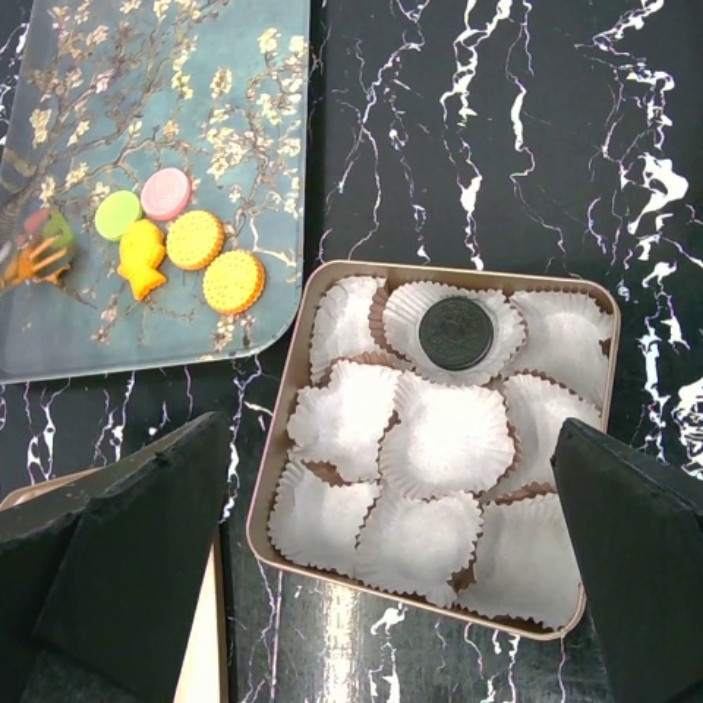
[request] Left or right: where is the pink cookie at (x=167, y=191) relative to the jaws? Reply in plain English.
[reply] From what I can see, left.
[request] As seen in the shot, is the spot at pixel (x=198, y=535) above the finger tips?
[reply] No.
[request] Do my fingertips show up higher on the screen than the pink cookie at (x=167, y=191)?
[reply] No.
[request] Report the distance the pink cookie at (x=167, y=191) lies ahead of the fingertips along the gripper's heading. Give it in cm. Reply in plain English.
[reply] About 32.2 cm, forward only.
